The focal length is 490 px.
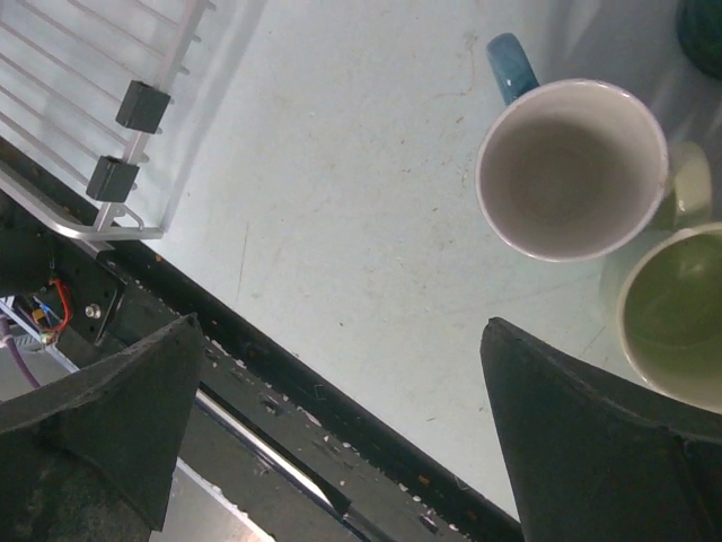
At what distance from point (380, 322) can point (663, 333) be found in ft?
0.61

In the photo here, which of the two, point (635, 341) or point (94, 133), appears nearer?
point (635, 341)

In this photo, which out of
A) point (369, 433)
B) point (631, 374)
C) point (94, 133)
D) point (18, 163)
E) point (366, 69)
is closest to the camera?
point (631, 374)

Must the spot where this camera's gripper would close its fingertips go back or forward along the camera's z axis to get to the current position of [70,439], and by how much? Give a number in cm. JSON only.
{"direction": "back", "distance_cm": 7.4}

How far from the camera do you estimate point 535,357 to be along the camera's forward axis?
4.33 inches

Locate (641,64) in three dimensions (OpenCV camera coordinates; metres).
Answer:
(0.170, -0.125, 0.297)

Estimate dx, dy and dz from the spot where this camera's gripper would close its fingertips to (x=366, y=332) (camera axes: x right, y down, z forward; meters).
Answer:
(0.010, 0.030, 0.225)

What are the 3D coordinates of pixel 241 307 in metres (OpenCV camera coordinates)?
(-0.100, 0.031, 0.406)

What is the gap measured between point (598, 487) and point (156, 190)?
0.42 meters

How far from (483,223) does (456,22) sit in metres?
0.14

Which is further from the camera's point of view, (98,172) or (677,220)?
(98,172)

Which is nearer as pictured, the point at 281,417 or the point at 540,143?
the point at 540,143

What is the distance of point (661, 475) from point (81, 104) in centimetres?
50.6

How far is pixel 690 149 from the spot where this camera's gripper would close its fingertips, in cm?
19.7

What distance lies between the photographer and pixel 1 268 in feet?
1.31

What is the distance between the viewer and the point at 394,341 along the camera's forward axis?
0.37 meters

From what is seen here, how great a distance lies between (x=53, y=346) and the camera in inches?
18.70

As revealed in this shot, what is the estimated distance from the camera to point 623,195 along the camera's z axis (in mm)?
253

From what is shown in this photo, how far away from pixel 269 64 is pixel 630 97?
26.1cm

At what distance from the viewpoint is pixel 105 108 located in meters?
0.43

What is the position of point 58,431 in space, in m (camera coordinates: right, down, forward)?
(-0.046, 0.025, 0.072)

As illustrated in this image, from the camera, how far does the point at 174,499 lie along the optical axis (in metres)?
0.45

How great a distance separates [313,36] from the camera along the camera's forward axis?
0.36 m

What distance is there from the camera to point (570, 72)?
1.017 feet

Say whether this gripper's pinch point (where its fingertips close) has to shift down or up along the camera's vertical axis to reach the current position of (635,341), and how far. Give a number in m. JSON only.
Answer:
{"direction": "down", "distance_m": 0.026}

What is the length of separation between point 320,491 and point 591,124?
1.095ft

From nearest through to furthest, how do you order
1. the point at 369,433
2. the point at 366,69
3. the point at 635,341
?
the point at 635,341, the point at 366,69, the point at 369,433
